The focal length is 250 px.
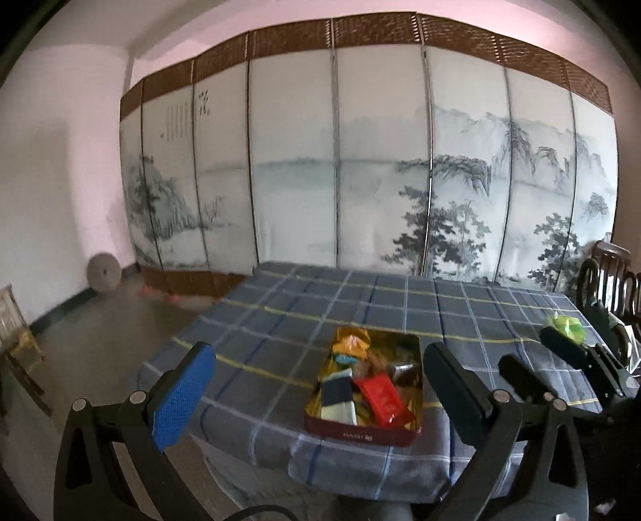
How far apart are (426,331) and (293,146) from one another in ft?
3.693

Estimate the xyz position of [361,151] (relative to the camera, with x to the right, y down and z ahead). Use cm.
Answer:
(21.6, -61.4, 113.6)

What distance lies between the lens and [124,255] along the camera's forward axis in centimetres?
235.4

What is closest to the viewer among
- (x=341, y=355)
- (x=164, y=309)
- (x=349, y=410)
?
(x=349, y=410)

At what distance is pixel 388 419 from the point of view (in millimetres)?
308

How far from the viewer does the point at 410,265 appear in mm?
1279

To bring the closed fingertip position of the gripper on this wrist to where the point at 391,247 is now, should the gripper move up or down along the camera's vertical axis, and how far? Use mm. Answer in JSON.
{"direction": "up", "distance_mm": 169}

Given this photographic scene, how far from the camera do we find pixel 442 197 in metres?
1.087

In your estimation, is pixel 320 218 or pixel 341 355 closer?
pixel 341 355

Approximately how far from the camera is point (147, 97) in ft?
3.868

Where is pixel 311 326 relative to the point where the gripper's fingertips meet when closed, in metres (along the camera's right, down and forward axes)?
(-0.020, 0.098, 0.463)

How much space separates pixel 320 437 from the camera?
315mm

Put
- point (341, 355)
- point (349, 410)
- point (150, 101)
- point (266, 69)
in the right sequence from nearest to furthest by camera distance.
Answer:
point (349, 410), point (341, 355), point (266, 69), point (150, 101)

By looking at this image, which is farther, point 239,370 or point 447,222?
point 447,222

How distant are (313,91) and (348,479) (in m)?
1.493

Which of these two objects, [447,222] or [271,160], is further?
[271,160]

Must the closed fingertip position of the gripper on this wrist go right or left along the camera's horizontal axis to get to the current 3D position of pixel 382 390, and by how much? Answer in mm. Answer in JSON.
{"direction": "right", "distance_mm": 101}

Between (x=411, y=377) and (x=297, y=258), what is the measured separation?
114.6cm

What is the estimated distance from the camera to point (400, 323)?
0.591m

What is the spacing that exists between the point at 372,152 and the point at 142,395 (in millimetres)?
1284

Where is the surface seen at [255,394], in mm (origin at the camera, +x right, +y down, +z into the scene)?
(-115, 220, 396)

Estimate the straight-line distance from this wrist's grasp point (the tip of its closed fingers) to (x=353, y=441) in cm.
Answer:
28.3

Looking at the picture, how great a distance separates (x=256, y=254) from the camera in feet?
4.950

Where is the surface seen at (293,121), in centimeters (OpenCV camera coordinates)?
(-14.0, -81.2, 114.7)

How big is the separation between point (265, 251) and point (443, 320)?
3.757 feet

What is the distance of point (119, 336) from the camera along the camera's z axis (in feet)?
4.651

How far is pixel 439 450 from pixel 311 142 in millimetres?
1340
